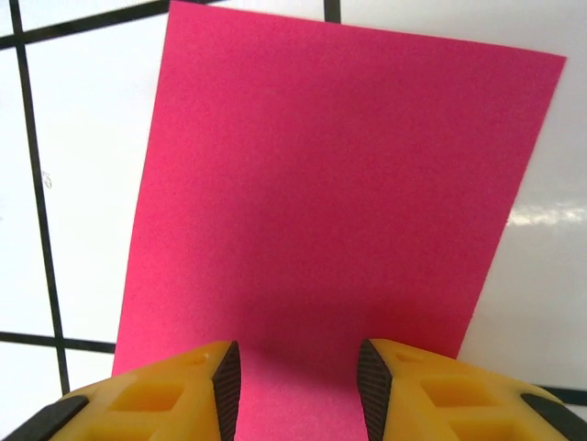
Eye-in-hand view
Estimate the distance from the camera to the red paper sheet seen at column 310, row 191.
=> 92 mm
